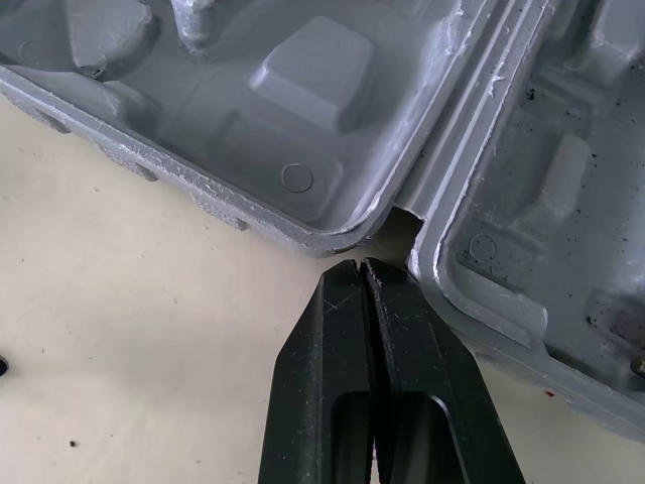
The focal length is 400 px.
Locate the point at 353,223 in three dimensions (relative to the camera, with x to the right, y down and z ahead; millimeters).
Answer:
(6, -4, 83)

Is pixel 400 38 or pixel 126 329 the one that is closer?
pixel 126 329

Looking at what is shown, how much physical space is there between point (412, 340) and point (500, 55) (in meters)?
0.08

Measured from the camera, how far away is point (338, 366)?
6.0cm

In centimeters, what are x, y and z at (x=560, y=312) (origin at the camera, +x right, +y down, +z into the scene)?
(6.1, 1.8, 10.1)

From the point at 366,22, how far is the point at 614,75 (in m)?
0.08

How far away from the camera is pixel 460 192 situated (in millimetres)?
87

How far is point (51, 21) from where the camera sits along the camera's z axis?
0.10 meters

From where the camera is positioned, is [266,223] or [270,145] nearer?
[266,223]

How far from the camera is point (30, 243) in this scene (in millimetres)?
92

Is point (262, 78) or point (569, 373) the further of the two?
point (262, 78)

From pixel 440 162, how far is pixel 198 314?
67 mm

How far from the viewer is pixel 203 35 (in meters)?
0.10

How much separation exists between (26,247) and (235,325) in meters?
0.05

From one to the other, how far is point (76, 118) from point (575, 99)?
0.13m

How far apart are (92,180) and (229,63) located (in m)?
0.05

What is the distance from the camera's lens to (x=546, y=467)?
8.8 centimetres

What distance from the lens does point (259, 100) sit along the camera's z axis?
10.5 cm

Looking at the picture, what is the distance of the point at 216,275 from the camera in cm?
9.5

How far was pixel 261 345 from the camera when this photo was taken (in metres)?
0.09

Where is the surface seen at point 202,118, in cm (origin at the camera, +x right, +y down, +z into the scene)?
(-3.1, -3.1, 10.0)
